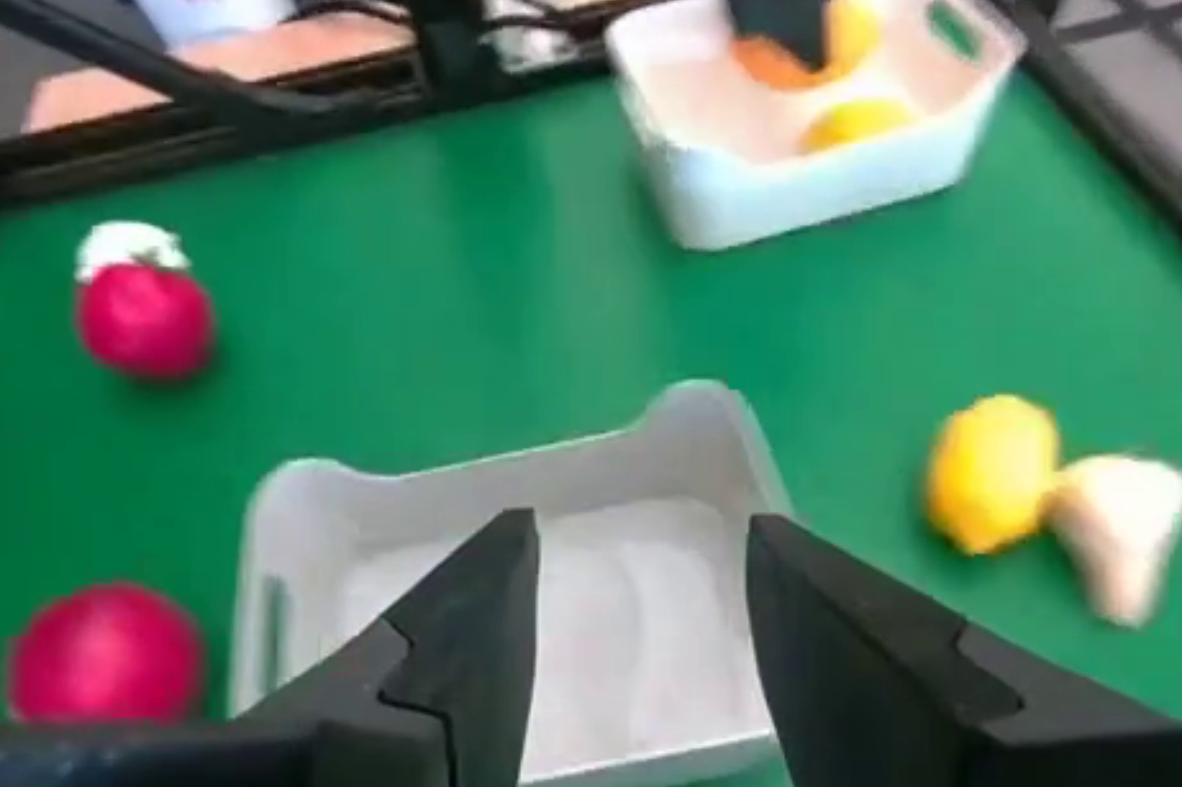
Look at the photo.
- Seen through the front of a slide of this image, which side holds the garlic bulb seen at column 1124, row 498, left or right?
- right
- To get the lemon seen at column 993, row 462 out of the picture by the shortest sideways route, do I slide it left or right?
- right
